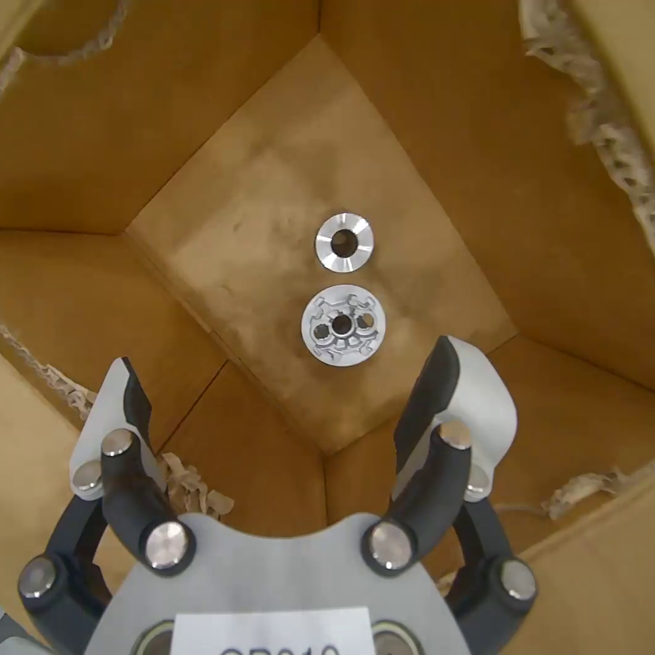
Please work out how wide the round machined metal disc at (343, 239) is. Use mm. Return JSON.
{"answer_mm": 39}
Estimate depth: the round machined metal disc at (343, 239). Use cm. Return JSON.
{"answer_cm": 20.3}
